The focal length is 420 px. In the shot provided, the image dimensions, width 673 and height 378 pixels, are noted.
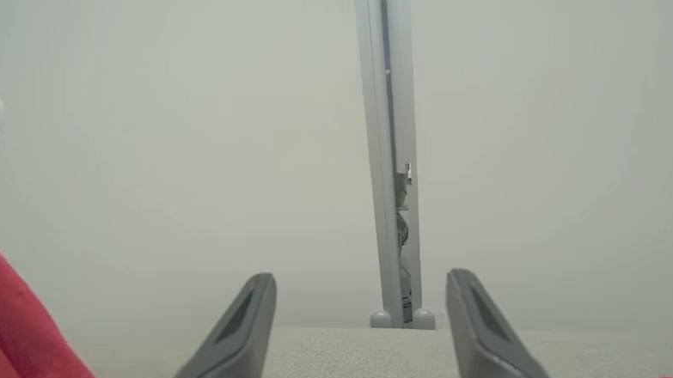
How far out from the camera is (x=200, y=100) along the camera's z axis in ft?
2.357

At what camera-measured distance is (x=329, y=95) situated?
667 mm

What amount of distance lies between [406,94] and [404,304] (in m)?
0.352

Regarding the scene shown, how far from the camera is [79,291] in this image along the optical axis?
87.4cm

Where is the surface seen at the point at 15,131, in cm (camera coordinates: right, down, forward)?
(-59.4, -10.4, 81.8)

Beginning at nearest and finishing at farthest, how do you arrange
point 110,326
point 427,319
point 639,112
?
point 639,112
point 427,319
point 110,326

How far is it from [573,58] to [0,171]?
1014 mm

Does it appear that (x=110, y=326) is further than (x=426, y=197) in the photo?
Yes

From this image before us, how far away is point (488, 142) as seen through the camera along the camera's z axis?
62.9 centimetres

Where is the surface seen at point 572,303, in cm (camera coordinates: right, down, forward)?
(37.6, 18.1, 64.4)

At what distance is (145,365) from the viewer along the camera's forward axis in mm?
412

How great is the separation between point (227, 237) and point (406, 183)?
33.2 cm

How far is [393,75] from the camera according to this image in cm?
64.6

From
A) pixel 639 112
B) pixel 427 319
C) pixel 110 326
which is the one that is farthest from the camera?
pixel 110 326

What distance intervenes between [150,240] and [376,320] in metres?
0.445

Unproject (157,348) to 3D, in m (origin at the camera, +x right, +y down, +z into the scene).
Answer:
(-0.195, 0.173, 0.449)

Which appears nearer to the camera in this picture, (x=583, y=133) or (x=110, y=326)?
(x=583, y=133)

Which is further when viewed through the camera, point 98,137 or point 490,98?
point 98,137

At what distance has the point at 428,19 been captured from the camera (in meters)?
0.618

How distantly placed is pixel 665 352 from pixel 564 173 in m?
0.312

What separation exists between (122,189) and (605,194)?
0.800 meters

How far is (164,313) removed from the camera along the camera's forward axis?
0.835 metres

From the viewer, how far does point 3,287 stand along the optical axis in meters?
0.236
